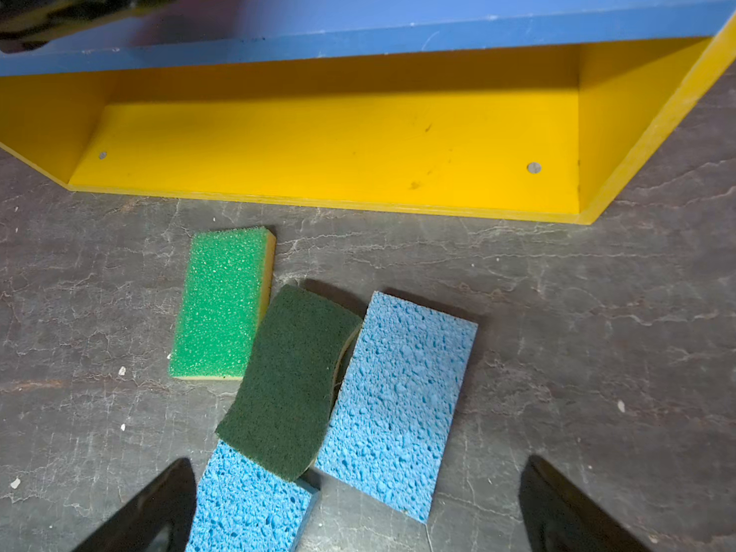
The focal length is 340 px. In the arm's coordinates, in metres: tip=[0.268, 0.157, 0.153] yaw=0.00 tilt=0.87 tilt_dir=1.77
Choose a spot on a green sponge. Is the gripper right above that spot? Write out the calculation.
Green sponge: pixel (274, 426)
Spot straight below the gripper: (395, 454)
Error right in the picture ≈ -0.077 m
Error up in the picture ≈ 0.016 m
Picture right, in the arm's axes = (cos(yaw), sin(yaw)) = (cos(0.00), sin(0.00)) = (1.000, 0.000)
Picture up, in the arm's axes = (-sin(yaw), cos(yaw)) = (0.000, 1.000)
Move = error right × picture right + error up × picture up = -0.077 × (1.000, 0.000) + 0.016 × (0.000, 1.000) = (-0.077, 0.016) m
Goal = tip + move = (0.268, 0.157) + (-0.077, 0.016) = (0.191, 0.173) m
Length of the move = √((-0.077)² + 0.016²) = 0.079 m
Lined up (within 0.02 m)? 0.079 ≥ 0.02, so no
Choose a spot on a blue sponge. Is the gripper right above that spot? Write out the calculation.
Blue sponge: pixel (382, 449)
Spot straight below the gripper: (395, 454)
Error right in the picture ≈ -0.008 m
Error up in the picture ≈ 0.002 m
Picture right, in the arm's axes = (cos(yaw), sin(yaw)) = (cos(0.00), sin(0.00)) = (1.000, 0.000)
Picture up, in the arm's axes = (-sin(yaw), cos(yaw)) = (0.000, 1.000)
Move = error right × picture right + error up × picture up = -0.008 × (1.000, 0.000) + 0.002 × (0.000, 1.000) = (-0.008, 0.002) m
Goal = tip + move = (0.268, 0.157) + (-0.008, 0.002) = (0.260, 0.159) m
Length of the move = √((-0.008)² + 0.002²) = 0.008 m
Lined up (within 0.02 m)? 0.008 < 0.02, so yes
